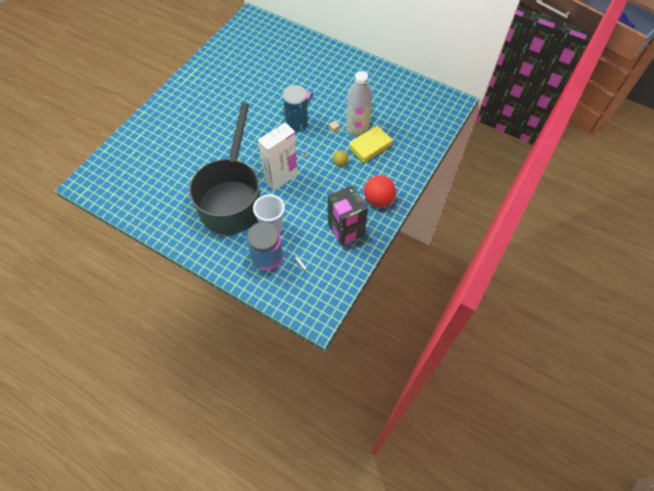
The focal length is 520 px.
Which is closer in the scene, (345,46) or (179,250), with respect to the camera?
(179,250)

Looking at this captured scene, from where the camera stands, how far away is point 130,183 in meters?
1.395

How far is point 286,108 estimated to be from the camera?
4.614 ft

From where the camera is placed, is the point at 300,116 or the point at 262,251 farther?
the point at 300,116

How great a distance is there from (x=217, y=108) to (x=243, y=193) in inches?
12.48

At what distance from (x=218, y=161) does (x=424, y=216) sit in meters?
1.102

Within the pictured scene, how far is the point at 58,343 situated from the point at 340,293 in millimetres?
1445

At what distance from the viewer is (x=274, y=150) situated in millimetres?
1255

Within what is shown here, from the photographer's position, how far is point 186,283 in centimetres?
224.2

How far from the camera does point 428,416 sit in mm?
1982

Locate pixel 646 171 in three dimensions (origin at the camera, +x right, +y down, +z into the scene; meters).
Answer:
(1.554, -0.360, 2.538)

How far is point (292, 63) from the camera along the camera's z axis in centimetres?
161.2

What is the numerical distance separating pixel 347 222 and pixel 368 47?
697 millimetres

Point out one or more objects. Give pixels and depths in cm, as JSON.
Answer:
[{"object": "box", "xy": [279, 157], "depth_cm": 128.9}, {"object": "pot", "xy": [227, 189], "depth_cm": 138.2}, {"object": "can", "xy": [295, 107], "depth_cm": 139.0}]

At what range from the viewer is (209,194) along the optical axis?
1.374m

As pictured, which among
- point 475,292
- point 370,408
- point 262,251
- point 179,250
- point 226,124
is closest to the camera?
point 475,292

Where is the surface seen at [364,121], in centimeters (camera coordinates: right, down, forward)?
(10.1, -33.8, 141.9)

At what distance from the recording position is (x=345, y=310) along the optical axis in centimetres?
122.5
